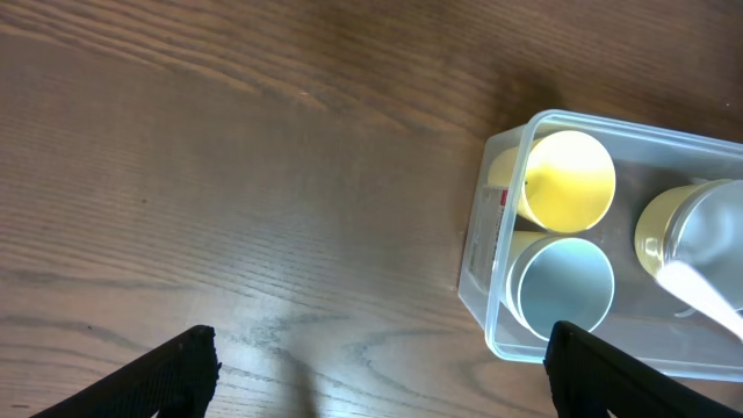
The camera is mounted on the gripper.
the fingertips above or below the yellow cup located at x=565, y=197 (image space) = below
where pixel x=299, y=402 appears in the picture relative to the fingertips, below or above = below
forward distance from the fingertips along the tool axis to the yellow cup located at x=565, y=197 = 8.6 inches
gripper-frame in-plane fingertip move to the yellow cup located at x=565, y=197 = right 6.4 inches; down 2.3 inches
